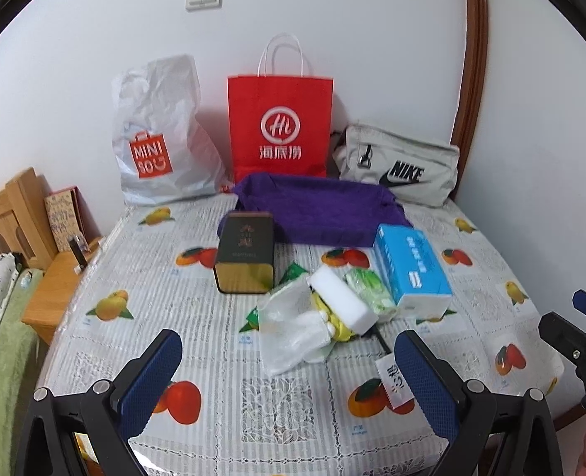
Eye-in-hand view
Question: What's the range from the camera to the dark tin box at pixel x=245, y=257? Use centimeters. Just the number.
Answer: 32.5

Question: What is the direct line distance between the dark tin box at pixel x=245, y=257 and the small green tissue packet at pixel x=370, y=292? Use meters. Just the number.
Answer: 0.166

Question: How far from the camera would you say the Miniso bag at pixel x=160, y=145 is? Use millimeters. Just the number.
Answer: 432

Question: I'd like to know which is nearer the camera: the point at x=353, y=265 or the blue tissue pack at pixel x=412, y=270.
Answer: blue tissue pack at pixel x=412, y=270

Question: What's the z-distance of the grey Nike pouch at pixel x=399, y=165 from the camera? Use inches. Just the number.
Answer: 22.6

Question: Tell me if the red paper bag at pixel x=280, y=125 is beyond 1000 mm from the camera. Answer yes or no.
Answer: No

